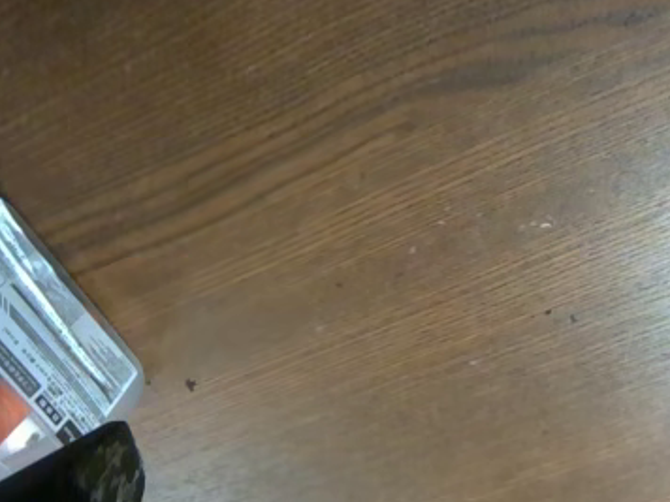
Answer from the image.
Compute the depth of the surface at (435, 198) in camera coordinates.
24.5 cm.
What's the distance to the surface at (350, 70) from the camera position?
Close to 23.1 cm.
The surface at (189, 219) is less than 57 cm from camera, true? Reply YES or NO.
YES
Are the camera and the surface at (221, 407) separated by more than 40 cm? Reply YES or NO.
NO
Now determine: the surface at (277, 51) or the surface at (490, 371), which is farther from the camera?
The surface at (490, 371) is further away.
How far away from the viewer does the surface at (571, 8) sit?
The camera is 21.0 cm from the surface at (571, 8).
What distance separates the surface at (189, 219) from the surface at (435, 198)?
Approximately 10.3 cm.
